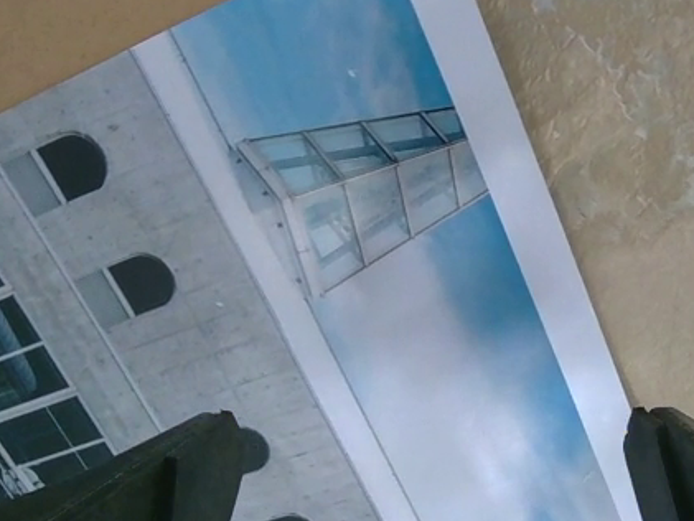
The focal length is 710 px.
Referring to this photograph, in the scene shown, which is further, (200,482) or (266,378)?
(266,378)

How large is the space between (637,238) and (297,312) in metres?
0.098

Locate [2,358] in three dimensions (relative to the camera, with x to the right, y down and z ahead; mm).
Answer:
(-106, 31, 241)

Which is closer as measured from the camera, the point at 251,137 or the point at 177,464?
the point at 177,464

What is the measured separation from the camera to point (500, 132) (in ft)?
0.578

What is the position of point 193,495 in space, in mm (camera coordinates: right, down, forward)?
(-26, 41, 127)

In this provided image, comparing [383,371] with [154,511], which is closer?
[154,511]

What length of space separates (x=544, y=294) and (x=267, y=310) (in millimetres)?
80

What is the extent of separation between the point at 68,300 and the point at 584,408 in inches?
6.17

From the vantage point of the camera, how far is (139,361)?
22.9 cm

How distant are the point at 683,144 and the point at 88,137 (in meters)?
0.159

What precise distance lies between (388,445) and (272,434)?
36 millimetres

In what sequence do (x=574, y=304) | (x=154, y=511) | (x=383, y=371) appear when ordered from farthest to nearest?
(x=383, y=371) > (x=574, y=304) > (x=154, y=511)

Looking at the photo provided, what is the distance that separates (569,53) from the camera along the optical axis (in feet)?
0.563

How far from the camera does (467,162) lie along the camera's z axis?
183mm

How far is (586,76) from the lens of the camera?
0.565ft

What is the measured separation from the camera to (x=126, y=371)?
9.12 inches

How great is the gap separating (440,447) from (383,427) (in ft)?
0.061

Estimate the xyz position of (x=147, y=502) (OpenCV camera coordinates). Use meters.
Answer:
(-0.029, 0.036, 0.110)

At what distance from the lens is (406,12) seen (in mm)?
175

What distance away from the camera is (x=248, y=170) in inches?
7.88

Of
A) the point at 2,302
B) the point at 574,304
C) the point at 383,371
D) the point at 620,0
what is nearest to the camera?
the point at 620,0

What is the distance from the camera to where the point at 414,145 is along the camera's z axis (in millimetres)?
185
